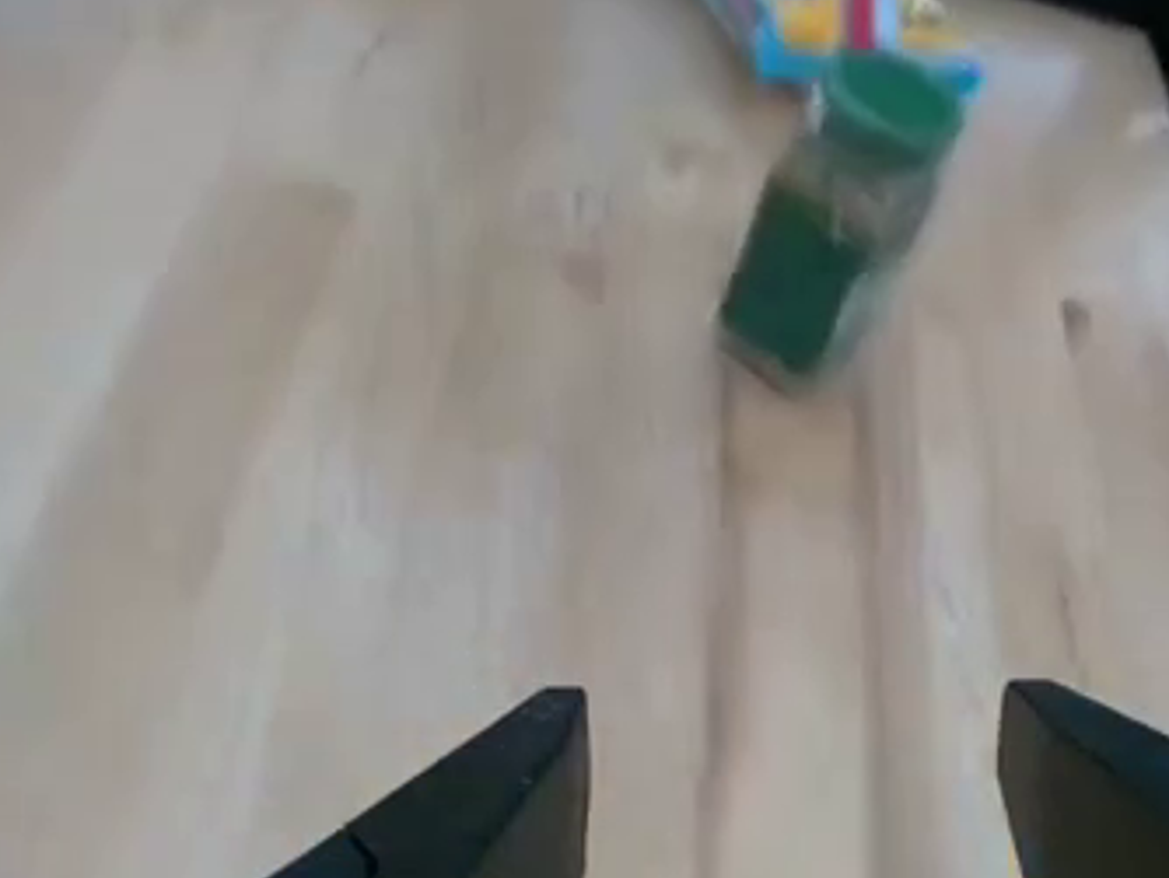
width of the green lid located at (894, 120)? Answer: 4.1 cm
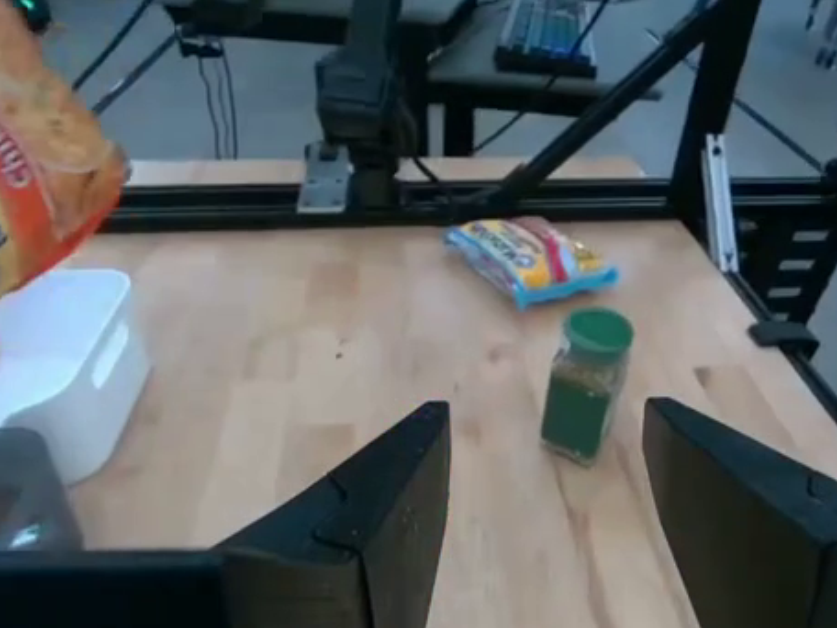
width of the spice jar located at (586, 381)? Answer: 4.5 cm
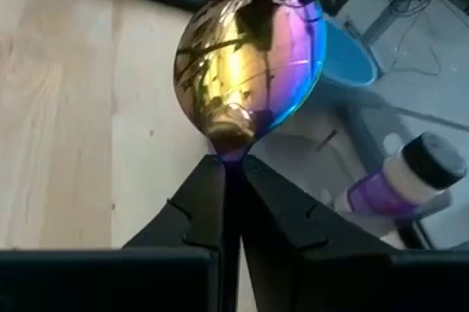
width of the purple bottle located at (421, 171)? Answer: 4.4 cm
